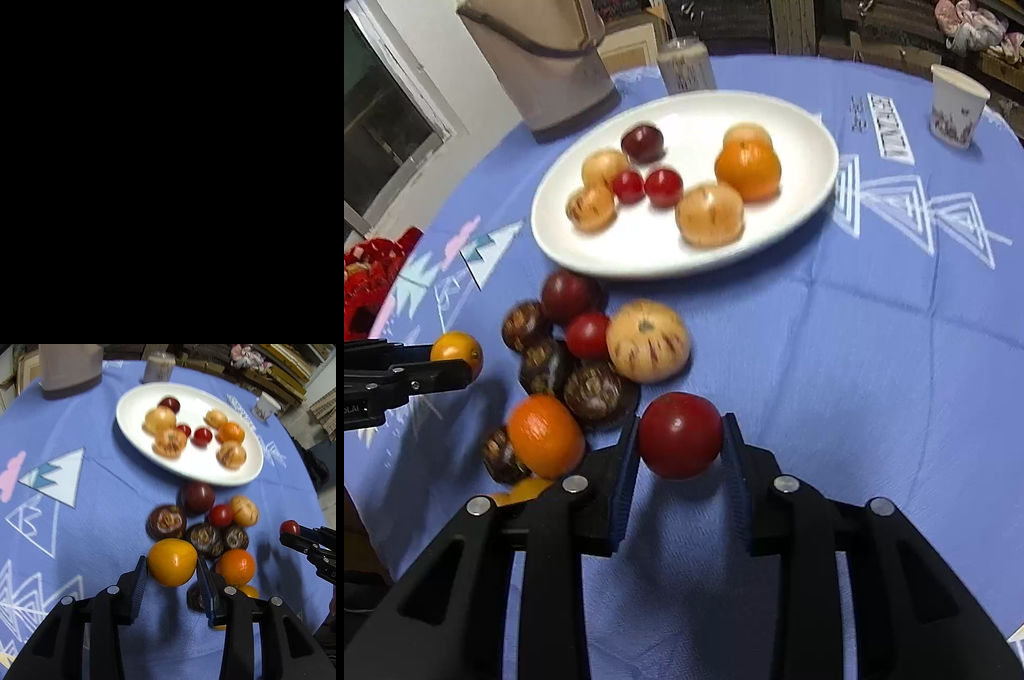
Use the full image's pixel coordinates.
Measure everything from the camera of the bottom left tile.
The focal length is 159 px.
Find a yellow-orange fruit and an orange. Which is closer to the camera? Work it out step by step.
Yellow-orange fruit: at (171, 563), depth ≈ 10.4 cm
Orange: at (235, 567), depth ≈ 14.9 cm
Comparison: 10.4 < 14.9
Answer: yellow-orange fruit
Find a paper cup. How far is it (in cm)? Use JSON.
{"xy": [265, 405], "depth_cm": 31.3}
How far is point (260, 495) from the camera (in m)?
0.25
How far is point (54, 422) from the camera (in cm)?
18.1
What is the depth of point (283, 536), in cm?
15.7
